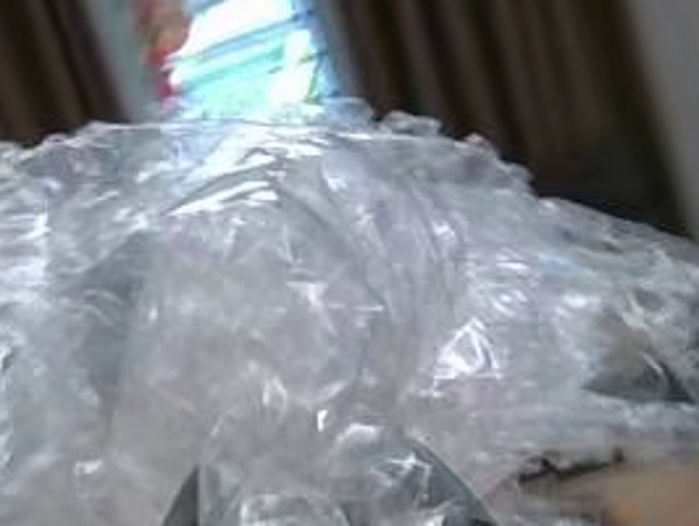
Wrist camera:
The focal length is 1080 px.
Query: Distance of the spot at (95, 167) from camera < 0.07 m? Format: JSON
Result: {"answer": false}
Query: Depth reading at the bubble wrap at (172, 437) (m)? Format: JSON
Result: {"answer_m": 0.101}
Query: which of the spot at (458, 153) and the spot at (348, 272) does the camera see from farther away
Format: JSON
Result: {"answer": "spot at (458, 153)"}
